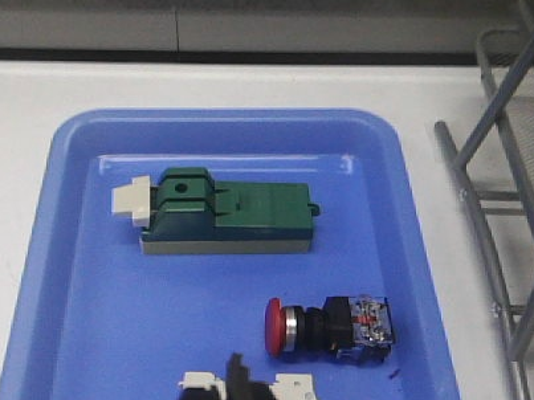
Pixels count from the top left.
breadth of the green component = 0.05 metres.
the green component maximum length = 0.12 metres.
the blue tray distance from lens = 0.43 metres.
